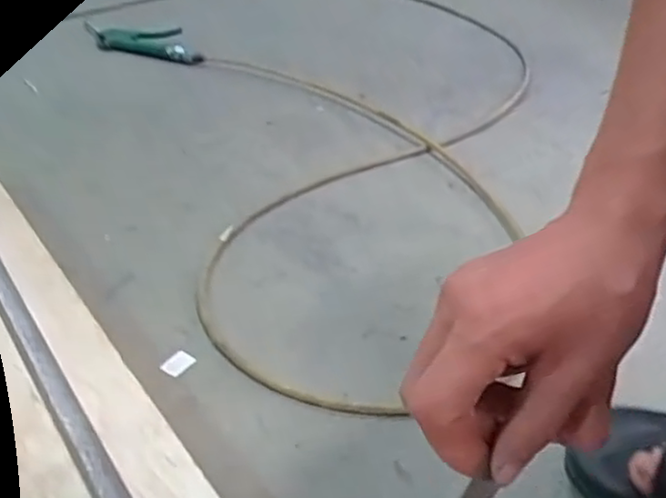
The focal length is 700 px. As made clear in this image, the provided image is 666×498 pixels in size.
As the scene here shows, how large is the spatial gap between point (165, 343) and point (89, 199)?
0.191 m

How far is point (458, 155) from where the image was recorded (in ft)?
2.814

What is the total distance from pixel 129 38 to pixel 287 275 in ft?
1.843

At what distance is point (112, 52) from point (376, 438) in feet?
2.452

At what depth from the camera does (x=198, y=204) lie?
2.405ft

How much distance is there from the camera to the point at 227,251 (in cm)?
66.5

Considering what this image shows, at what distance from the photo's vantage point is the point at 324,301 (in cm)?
63.4

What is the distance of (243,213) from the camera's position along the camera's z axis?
0.747 metres

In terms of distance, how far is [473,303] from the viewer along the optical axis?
0.267 metres

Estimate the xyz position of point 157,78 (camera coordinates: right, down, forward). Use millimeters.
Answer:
(-246, -240, 981)

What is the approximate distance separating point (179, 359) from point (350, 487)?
0.563 ft

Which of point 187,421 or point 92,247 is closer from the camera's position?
point 187,421

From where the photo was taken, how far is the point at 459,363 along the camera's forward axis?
26.3 centimetres

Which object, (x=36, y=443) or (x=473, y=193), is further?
(x=473, y=193)

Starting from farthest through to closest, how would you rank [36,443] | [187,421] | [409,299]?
[409,299] → [187,421] → [36,443]

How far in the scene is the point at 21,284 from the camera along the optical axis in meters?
0.490

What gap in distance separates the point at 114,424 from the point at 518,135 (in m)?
0.685

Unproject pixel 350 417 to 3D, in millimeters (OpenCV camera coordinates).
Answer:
(13, 125, 518)

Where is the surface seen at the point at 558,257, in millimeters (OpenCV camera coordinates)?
(88, 3, 273)

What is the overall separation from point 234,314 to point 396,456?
188mm

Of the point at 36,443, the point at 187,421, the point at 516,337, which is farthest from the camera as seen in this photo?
the point at 187,421

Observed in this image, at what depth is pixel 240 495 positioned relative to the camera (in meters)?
0.456

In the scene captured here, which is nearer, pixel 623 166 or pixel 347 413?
pixel 623 166
